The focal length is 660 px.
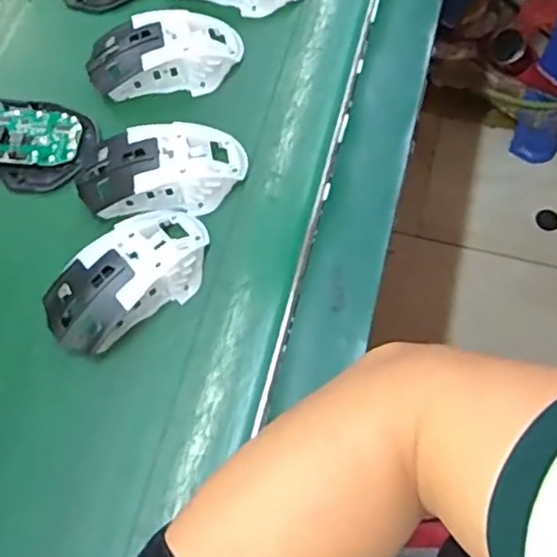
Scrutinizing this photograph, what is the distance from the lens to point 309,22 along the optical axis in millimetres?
522

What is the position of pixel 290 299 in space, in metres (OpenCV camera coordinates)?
(0.008, 0.014, 0.434)

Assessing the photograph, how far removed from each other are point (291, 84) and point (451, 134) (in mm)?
851

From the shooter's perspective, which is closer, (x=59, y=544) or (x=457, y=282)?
(x=59, y=544)

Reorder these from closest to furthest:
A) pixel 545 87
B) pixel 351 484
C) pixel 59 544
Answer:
pixel 351 484 < pixel 59 544 < pixel 545 87

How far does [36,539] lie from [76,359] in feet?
0.347

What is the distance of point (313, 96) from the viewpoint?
0.499 metres

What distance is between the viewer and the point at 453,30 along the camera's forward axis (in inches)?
45.82

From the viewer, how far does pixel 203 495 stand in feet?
1.105

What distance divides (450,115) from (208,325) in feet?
3.335

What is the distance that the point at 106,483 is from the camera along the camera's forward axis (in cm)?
39.0

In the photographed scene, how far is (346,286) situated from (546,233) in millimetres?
944

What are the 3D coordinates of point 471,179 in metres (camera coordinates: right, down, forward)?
(0.376, -0.193, 1.281)

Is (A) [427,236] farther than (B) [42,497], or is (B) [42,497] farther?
(A) [427,236]

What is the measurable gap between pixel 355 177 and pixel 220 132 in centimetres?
10.1

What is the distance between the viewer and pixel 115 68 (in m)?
0.484

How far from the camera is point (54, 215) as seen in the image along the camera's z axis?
0.456m

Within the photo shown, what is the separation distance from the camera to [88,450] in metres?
0.397

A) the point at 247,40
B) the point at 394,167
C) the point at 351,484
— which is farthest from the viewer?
the point at 247,40

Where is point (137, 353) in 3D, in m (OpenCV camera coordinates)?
(-0.090, 0.048, 0.420)

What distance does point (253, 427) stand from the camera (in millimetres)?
400

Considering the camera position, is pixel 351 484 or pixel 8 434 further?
pixel 8 434

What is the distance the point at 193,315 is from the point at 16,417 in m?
0.124
